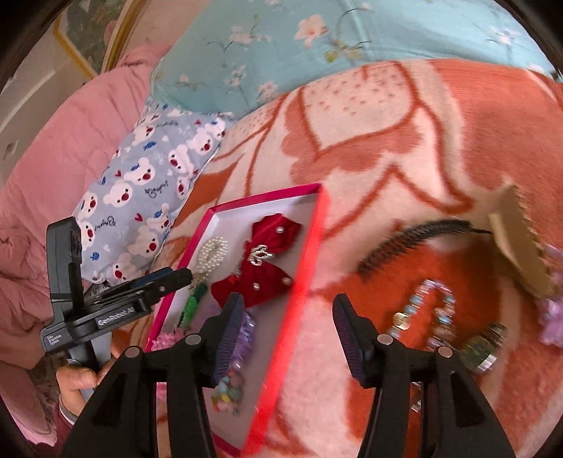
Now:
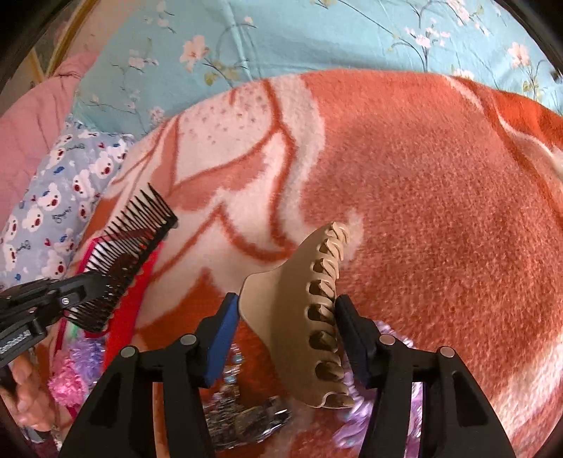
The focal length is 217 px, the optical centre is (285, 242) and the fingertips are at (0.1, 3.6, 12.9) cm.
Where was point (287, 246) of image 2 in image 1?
[465, 200]
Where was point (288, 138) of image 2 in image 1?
[430, 113]
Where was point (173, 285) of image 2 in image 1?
[361, 237]
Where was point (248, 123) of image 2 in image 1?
[387, 98]
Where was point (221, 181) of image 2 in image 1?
[383, 145]
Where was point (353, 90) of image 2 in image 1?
[472, 78]
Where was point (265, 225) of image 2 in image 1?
[441, 183]
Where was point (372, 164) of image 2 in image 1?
[505, 140]
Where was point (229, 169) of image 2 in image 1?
[386, 136]
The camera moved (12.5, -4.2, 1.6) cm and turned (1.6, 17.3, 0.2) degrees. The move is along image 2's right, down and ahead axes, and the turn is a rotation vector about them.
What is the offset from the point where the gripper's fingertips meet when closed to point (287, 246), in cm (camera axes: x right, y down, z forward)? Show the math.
Match in image 1: (465, 200)
Lens distortion: too large to triangulate
Depth by eye ≈ 19.4 cm
Right of the camera = (x − centre x) × depth / focal length = (287 − 285) × 19.4 / 217 = 0.2 cm
Down from the camera = (y − centre y) × depth / focal length = (246 − 242) × 19.4 / 217 = 0.4 cm
Offset = (right, down, depth) − fingertips = (0.2, 0.4, 19.4) − (0.1, 3.6, 12.9) = (0.1, -3.2, 6.5) cm
Between the fingers? no
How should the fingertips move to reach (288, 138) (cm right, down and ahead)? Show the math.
Match in image 1: (430, 113)
Lens distortion: too large to triangulate
Depth by eye ≈ 24.7 cm
Right of the camera ≈ 0.3 cm
Down from the camera ≈ -12.9 cm
Offset = (right, down, depth) − fingertips = (0.3, -12.9, 24.7) − (0.1, 3.6, 12.9) = (0.2, -16.5, 11.8) cm
Between the fingers? no
